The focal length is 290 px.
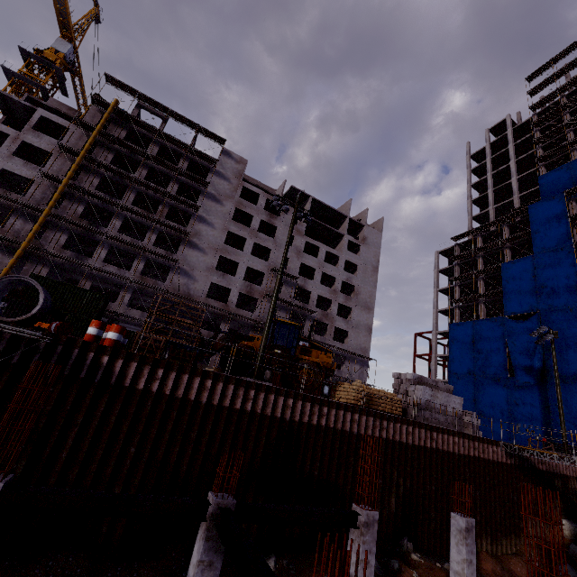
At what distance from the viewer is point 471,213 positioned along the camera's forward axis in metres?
56.4

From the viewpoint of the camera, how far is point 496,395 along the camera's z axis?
36438 mm

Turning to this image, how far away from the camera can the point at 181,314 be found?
1320 centimetres

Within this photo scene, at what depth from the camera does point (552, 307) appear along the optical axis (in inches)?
1356

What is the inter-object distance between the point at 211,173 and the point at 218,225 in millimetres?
8066

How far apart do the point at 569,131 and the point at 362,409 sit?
192 ft

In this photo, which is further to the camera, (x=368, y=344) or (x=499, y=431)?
(x=368, y=344)

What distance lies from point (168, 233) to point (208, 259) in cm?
583

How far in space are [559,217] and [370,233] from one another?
84.4 ft

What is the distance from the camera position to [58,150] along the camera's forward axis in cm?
3316

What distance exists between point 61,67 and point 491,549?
7717cm

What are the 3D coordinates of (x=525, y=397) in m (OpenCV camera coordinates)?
(27.69, 12.71, 33.75)

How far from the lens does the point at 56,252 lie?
3075 cm

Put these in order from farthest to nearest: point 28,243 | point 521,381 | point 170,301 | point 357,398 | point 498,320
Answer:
1. point 498,320
2. point 521,381
3. point 28,243
4. point 357,398
5. point 170,301

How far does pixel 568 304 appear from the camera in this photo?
109ft

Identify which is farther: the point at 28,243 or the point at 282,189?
the point at 282,189

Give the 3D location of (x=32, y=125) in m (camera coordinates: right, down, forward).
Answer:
(-28.85, -18.37, 32.56)

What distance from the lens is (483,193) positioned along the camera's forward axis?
2372 inches

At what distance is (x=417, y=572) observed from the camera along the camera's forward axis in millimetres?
12156

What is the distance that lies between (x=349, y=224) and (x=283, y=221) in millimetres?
15120

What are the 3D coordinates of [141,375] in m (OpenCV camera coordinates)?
(-5.69, 3.38, 11.20)

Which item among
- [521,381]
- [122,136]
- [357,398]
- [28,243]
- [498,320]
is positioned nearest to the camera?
[357,398]

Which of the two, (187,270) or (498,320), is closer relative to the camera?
(187,270)
